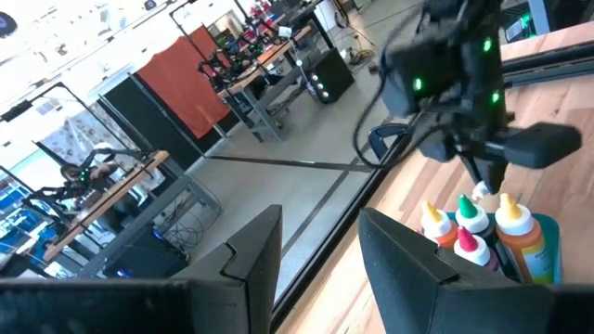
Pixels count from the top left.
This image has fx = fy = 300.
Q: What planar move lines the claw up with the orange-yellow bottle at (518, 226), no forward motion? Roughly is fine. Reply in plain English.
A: Needs 0.19m to the right and 0.08m down to point at the orange-yellow bottle at (518, 226).
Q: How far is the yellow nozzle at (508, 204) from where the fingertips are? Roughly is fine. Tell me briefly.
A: Roughly 0.25m.
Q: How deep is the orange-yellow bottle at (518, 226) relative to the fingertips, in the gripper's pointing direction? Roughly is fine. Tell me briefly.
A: Something like 0.14m.
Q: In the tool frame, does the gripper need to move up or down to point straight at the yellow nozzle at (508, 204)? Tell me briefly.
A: It's down.
